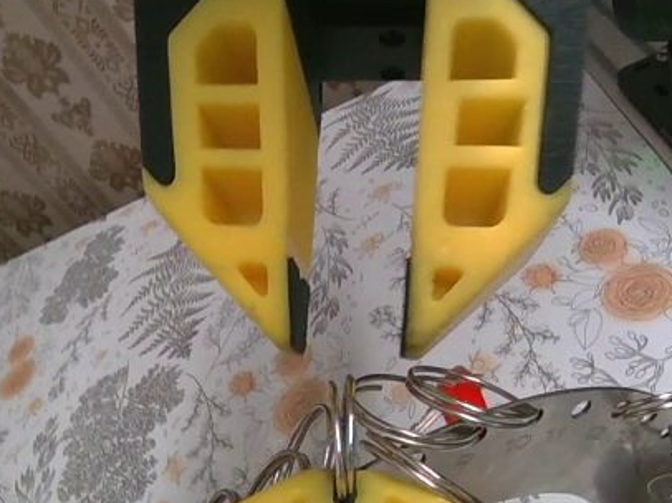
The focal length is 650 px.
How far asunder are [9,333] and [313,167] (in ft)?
1.901

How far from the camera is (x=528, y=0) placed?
105mm

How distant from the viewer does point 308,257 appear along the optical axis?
5.30 inches

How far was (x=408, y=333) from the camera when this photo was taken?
109 mm

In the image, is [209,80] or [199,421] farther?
[199,421]

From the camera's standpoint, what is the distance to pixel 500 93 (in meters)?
0.105

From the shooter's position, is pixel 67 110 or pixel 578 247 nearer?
pixel 578 247

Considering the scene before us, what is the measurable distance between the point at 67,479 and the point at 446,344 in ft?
0.910

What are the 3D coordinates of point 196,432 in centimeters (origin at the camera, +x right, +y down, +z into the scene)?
(-9.1, 11.8, 41.6)

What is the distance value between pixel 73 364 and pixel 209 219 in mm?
476

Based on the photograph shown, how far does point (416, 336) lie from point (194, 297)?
1.425 ft

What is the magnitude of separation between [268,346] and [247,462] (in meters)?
0.087

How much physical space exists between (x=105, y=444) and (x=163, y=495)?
0.080 metres

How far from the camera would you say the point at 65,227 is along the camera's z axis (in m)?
0.792

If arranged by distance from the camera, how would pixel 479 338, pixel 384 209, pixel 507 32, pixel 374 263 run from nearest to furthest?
pixel 507 32 → pixel 479 338 → pixel 374 263 → pixel 384 209

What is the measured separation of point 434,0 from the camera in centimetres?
10.6

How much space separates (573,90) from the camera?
0.105 m

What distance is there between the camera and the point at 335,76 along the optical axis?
0.536 feet

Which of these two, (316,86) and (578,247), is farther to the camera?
(578,247)

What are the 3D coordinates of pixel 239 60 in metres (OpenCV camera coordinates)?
(-0.018, -0.035, 0.117)

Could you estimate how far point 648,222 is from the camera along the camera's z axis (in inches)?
14.73

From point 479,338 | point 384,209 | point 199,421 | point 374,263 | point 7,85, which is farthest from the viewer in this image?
point 7,85

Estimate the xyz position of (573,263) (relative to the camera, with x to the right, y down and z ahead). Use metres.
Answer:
(0.138, 0.007, 0.376)
